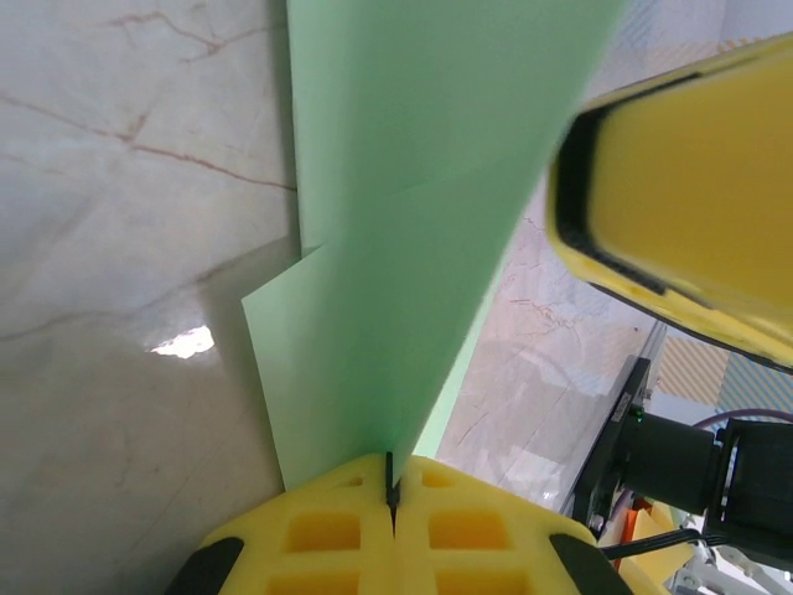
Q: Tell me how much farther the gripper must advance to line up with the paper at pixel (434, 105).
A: Roughly 0.5 centimeters.
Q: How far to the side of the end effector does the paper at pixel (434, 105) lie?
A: Right 0.5 centimeters.
